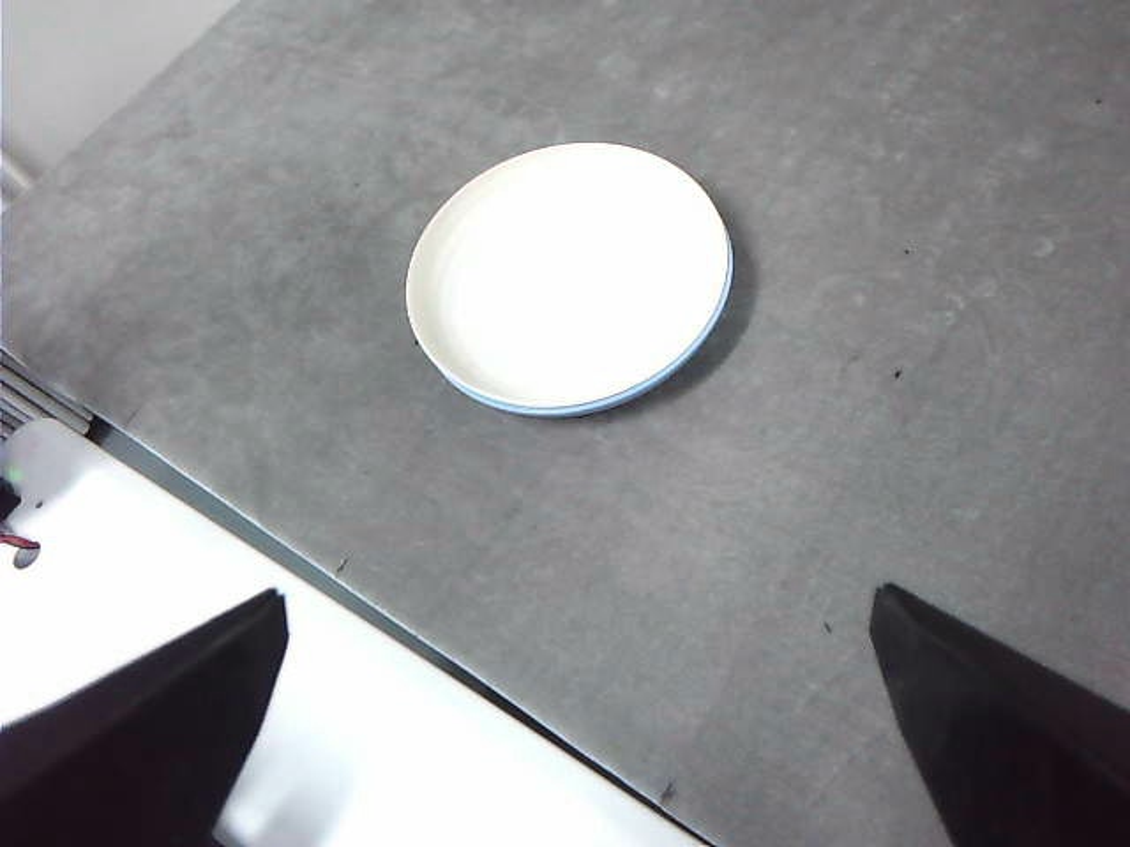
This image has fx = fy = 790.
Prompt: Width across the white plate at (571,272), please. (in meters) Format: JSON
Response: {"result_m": 0.199}

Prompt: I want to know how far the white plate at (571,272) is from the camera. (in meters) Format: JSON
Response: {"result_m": 0.518}

